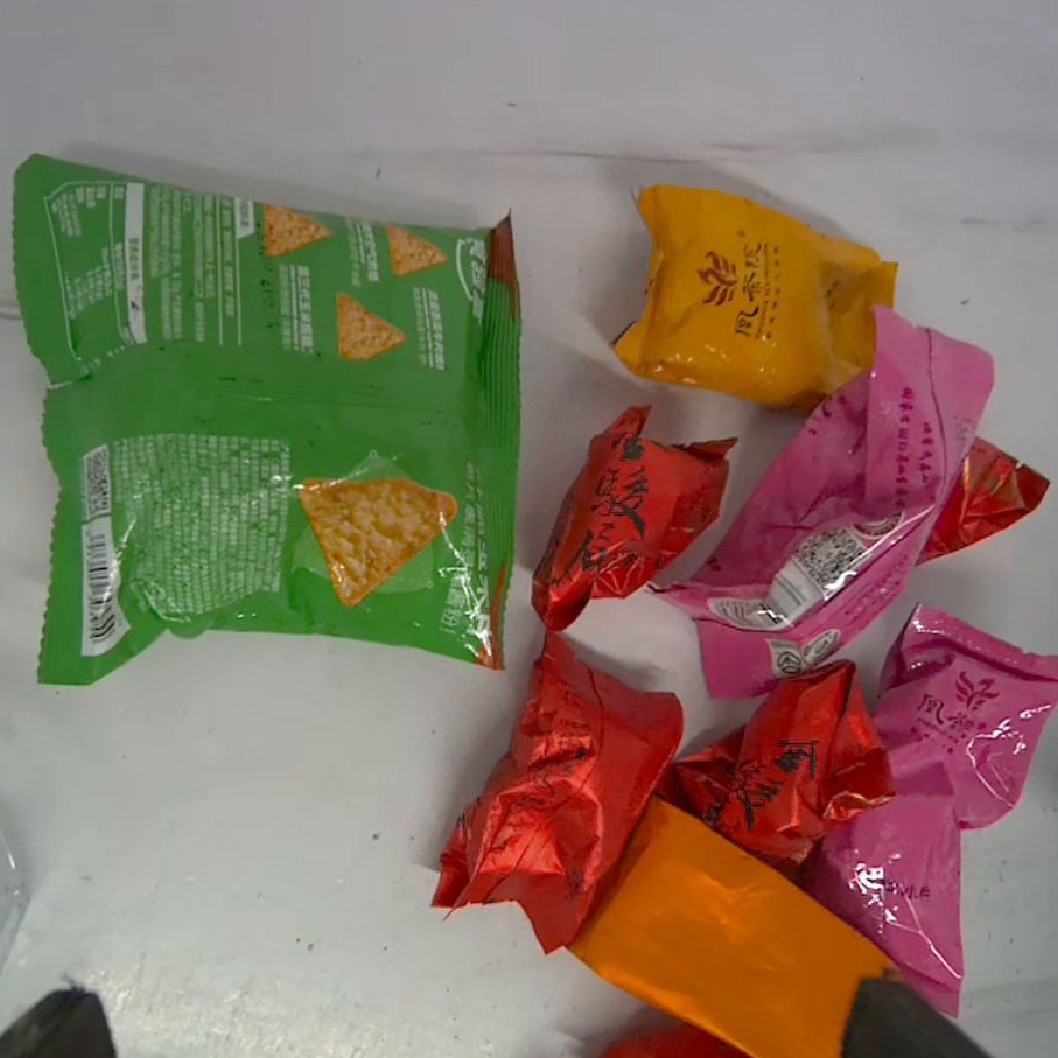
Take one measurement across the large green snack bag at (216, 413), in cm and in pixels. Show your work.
Physical span ≈ 13.3 cm
Edge pixels: (44, 420), (519, 403)
Apparent span = √((519 - 44)² + (420 - 403)²) = 475 px
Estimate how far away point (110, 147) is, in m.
0.229
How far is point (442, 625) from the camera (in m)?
0.227
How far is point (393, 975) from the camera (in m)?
0.254
